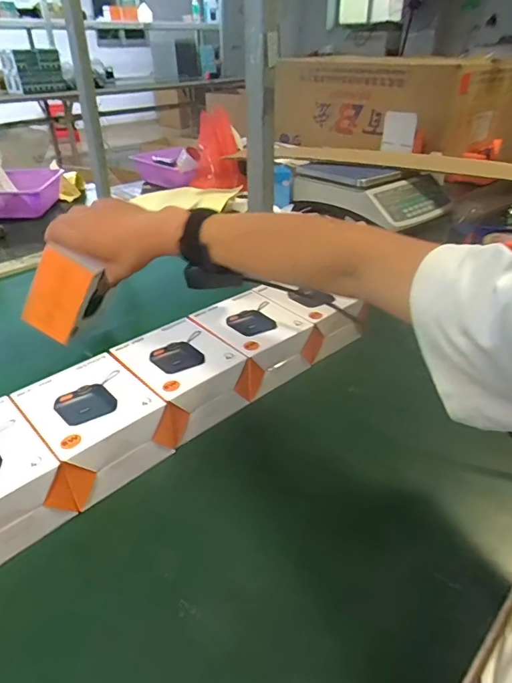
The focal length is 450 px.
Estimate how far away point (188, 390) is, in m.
0.447
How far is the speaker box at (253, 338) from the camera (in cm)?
53.3
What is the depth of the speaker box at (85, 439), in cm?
42.1
